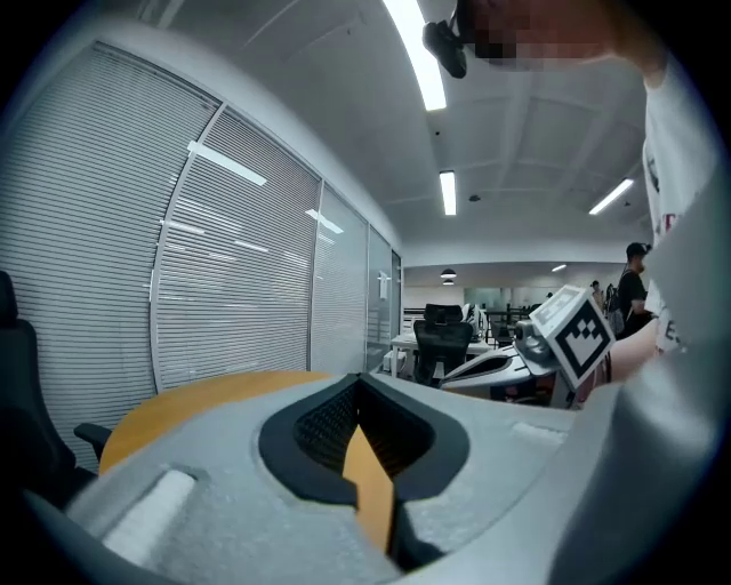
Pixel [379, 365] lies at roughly 2.85 meters from the camera.
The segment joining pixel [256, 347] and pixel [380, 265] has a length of 2.32 meters.
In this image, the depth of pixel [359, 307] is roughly 2.23 meters.
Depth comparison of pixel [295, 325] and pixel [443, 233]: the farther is pixel [443, 233].
